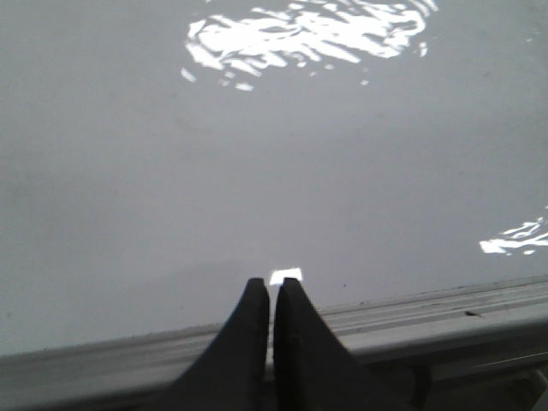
Of the two, pixel (271, 306) and pixel (426, 298), the farther is pixel (426, 298).
The actual distance between pixel (258, 155) and pixel (219, 193) is close to one inch.
The range from the camera to pixel (219, 193) is seven inches.
